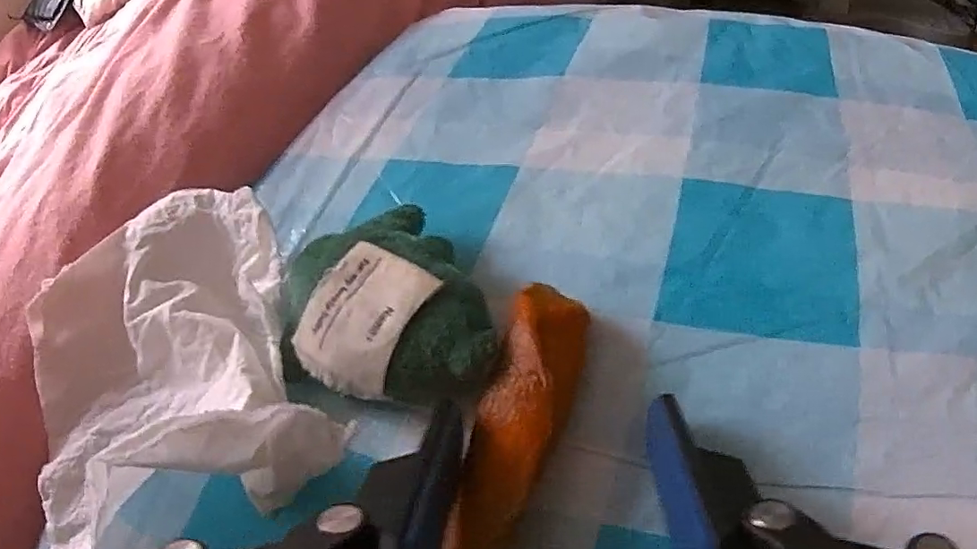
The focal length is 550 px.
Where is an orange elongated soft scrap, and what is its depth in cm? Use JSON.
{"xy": [523, 408], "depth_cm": 11.7}
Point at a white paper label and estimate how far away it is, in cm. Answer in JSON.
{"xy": [355, 320], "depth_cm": 13.0}
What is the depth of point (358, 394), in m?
0.128
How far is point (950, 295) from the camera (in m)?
0.129
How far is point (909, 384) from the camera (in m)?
0.117
